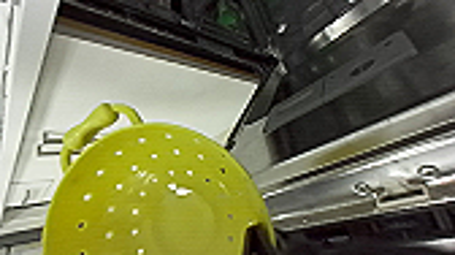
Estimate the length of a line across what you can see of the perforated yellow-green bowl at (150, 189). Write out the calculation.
True size ≈ 12.4 cm
Edges: (58, 189), (255, 189)
Apparent size = 255 − 58 = 197 px
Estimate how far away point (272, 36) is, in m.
0.863
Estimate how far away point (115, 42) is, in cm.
46.6
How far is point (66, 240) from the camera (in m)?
0.156
